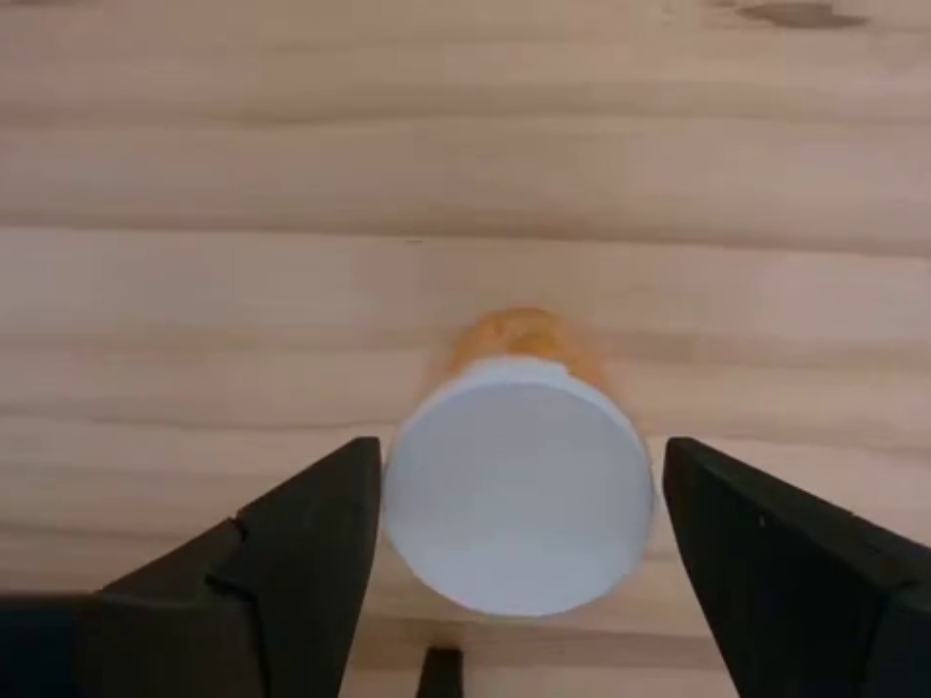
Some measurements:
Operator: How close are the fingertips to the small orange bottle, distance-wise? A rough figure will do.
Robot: 4 mm
